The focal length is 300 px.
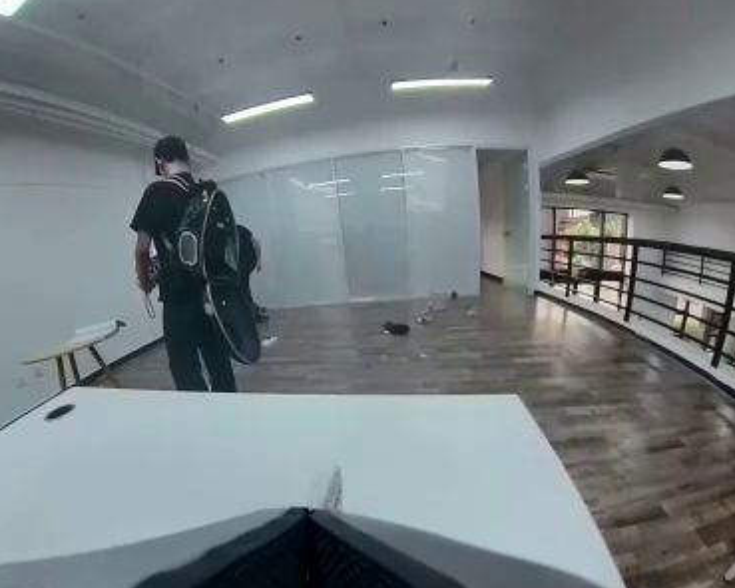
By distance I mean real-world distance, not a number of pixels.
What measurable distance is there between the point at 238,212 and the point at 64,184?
103.96 inches

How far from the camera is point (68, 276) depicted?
2.122 metres

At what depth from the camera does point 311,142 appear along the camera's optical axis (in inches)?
177.74

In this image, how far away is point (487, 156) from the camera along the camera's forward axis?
4867mm

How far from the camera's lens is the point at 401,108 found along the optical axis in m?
4.427

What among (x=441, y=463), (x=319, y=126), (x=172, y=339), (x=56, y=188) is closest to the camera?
(x=441, y=463)

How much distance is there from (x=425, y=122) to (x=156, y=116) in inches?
144.20

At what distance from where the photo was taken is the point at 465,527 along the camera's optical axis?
0.632 ft

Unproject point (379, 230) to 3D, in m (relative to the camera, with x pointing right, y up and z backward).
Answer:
(0.187, 0.960, -4.712)

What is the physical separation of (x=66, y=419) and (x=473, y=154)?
523.0 cm

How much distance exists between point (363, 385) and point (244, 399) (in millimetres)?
1672

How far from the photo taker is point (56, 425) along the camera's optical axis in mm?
309

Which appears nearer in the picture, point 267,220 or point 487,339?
point 487,339

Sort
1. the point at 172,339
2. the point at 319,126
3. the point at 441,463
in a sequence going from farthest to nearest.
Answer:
the point at 319,126 → the point at 172,339 → the point at 441,463

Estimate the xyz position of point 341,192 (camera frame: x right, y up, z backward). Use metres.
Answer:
(-0.358, 1.532, -4.629)

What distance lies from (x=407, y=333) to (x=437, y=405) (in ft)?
8.981

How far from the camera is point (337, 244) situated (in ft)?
15.557

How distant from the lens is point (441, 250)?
476.5cm

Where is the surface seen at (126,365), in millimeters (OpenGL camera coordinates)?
(-2645, -671, -2635)

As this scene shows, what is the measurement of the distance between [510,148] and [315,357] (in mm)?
4292

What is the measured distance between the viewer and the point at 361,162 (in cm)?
456.9

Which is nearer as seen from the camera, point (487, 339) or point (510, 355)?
point (510, 355)

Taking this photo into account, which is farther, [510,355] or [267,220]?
[267,220]
